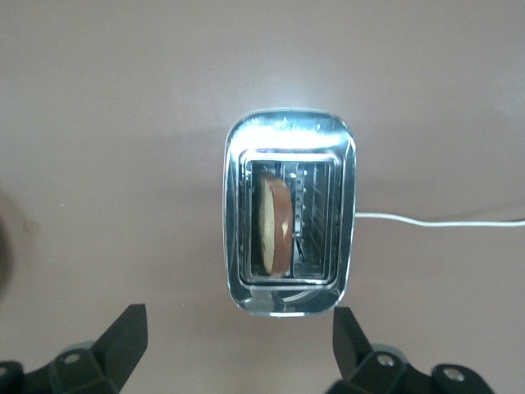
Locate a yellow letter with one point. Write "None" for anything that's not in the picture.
None
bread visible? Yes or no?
Yes
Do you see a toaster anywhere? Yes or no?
Yes
